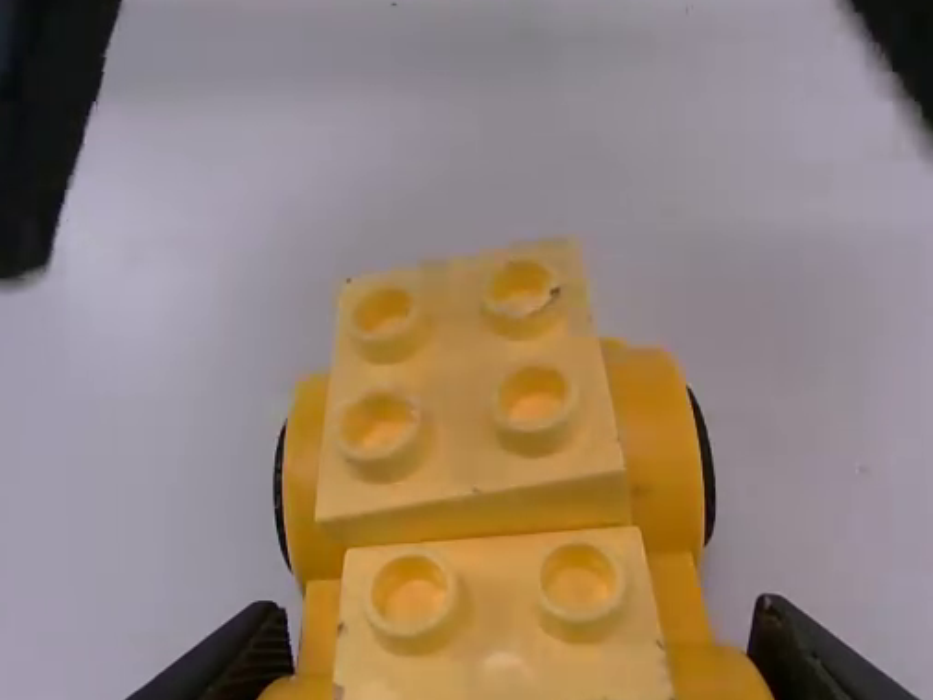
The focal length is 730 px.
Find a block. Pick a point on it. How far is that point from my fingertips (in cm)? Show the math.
Where the fingertips would meet: pixel (516, 640), depth ~ 9.5 cm
Block: pixel (502, 680), depth ~ 6.5 cm
Forward = object depth - fingertip depth = 6.5 - 9.5 = -3.0 cm
Right of the fingertips ~ -0.1 cm
Down from the fingertips ~ -0.7 cm
Straight-line distance = sqrt(forward**2 + right**2 + down**2) = sqrt((-3.0)**2 + (-0.1)**2 + (-0.7)**2) = 3.1 cm
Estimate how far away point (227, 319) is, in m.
0.164
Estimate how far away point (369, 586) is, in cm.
7.1
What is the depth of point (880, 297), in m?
0.152
